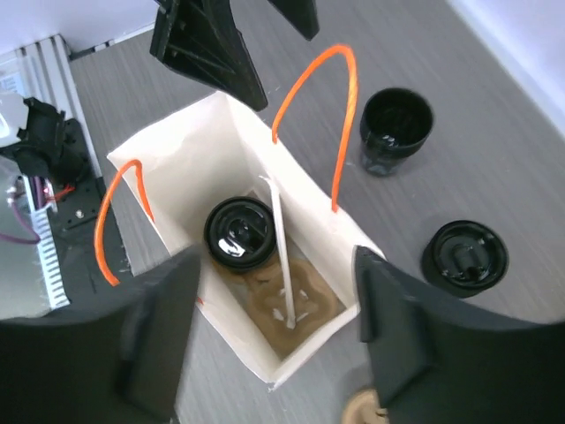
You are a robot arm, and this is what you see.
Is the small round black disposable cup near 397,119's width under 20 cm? yes
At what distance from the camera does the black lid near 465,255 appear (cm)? Roughly 43.7 cm from the viewpoint.
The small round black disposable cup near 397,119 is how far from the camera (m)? 0.491 m from the camera.
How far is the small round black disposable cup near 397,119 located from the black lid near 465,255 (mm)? That's roughly 206 mm.
